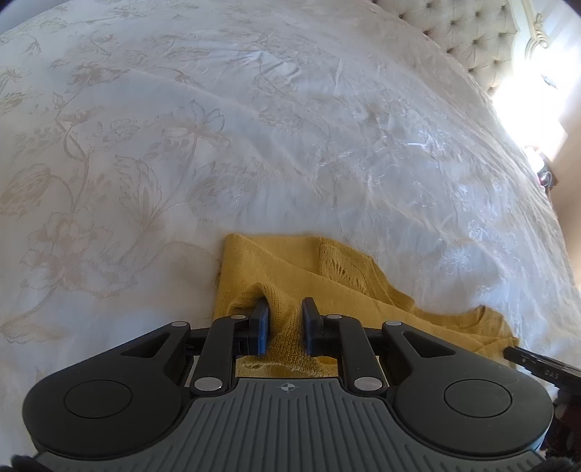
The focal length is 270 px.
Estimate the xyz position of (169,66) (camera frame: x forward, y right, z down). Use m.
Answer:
(0.270, -0.152, -0.226)

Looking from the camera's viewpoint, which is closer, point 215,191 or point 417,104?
point 215,191

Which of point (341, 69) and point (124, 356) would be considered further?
point (341, 69)

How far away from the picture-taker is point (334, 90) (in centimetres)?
38.4

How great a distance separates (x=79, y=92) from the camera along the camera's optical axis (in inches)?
8.01

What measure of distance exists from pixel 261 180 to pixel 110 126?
15.8 centimetres

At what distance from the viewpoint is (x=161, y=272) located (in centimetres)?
17.1

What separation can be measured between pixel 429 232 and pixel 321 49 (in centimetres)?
45.8

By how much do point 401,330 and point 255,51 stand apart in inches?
17.59

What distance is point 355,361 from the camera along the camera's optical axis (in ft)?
0.229

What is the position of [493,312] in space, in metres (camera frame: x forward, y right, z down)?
(0.281, 0.281, 0.095)

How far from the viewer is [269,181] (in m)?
0.237

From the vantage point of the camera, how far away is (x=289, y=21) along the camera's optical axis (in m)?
0.523

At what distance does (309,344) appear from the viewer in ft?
0.326

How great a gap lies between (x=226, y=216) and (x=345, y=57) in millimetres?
528

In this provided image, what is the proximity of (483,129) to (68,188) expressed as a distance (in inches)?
44.90

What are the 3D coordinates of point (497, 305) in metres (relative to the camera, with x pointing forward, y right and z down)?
(0.295, 0.303, 0.091)

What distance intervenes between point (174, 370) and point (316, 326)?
2.20 inches

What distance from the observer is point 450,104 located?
0.714 m

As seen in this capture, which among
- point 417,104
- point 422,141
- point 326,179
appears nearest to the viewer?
point 326,179

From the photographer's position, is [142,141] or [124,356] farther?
[142,141]

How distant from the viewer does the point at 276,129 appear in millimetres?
275

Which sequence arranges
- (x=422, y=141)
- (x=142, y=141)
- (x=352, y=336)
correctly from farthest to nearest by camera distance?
(x=422, y=141)
(x=142, y=141)
(x=352, y=336)
